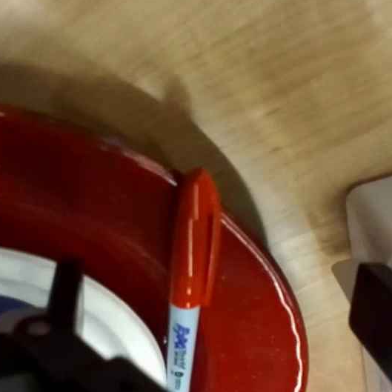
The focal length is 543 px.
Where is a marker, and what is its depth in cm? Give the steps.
Location: (189, 282)
Edge pixels: (170, 283), (212, 288)
Span in the image = sqrt((212 - 170)^2 + (288 - 283)^2) = 42 px
Real span ≈ 1.4 cm
Distance = focal length * real span / span in the image = 543 * 1.4 / 42 = 18.1 cm
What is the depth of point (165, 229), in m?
0.17
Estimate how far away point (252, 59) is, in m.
0.16
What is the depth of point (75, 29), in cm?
15.4
